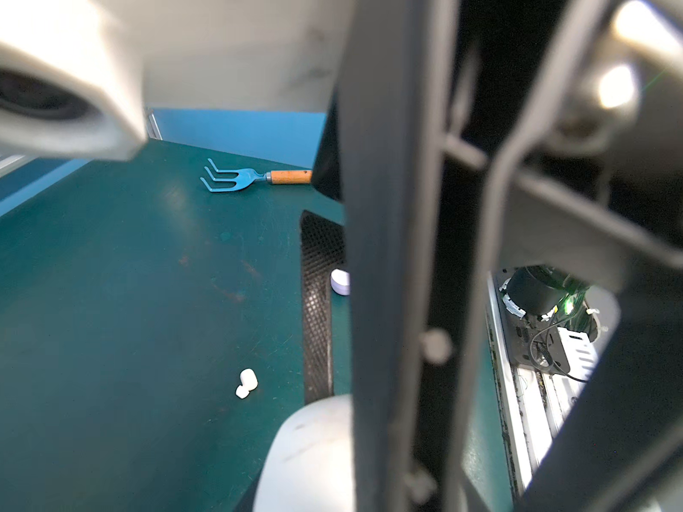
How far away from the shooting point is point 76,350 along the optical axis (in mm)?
313

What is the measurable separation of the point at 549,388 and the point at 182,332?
1.419ft

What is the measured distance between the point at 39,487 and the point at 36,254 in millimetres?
296

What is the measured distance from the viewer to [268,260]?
1.395 ft

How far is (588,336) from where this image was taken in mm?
363

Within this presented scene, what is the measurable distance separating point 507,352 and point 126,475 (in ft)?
1.353

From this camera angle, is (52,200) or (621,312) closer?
(621,312)

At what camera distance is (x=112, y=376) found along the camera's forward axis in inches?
11.65

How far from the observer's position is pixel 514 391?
31.2 centimetres

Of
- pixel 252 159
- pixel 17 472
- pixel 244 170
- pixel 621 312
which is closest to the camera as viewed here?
pixel 621 312

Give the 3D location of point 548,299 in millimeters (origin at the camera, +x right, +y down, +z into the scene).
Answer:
(264, 53, 352)

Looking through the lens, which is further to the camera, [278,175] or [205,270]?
[278,175]

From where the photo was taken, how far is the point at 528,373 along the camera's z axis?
1.073 feet

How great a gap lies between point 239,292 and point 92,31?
0.356m

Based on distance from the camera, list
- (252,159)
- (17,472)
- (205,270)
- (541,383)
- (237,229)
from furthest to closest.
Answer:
(252,159) > (237,229) > (205,270) > (541,383) > (17,472)

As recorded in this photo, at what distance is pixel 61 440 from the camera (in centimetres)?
25.4

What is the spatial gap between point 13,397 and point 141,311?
0.124 meters

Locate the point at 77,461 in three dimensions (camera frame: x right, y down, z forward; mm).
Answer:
(-231, 167, 243)

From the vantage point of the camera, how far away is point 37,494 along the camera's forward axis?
0.226 metres

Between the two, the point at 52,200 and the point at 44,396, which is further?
the point at 52,200

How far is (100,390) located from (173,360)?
0.066 metres

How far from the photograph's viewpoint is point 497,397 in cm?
30.9

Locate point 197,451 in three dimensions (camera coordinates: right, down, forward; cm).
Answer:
(-13.1, 16.7, 25.3)
